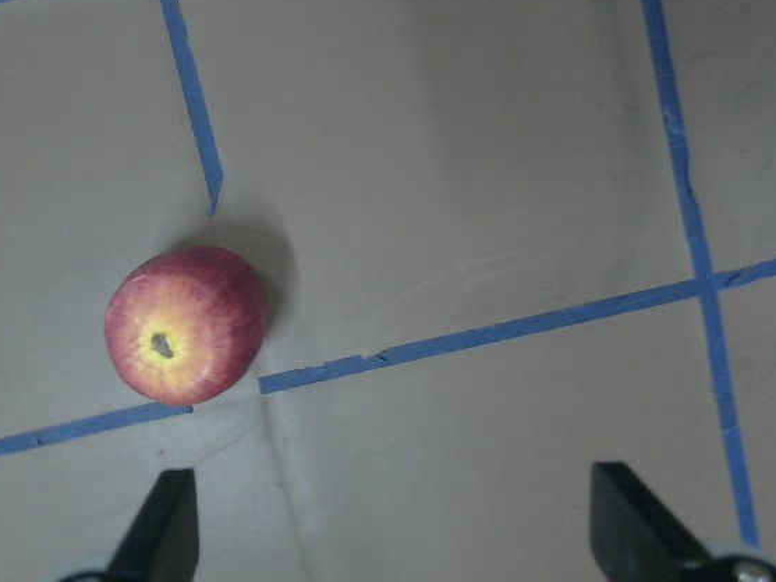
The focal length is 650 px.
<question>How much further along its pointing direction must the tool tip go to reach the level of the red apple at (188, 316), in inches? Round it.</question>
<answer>5 in</answer>
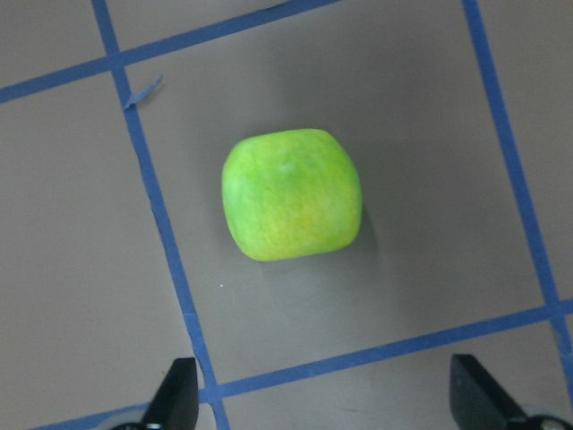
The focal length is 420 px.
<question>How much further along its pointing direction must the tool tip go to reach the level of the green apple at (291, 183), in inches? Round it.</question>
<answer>3 in</answer>
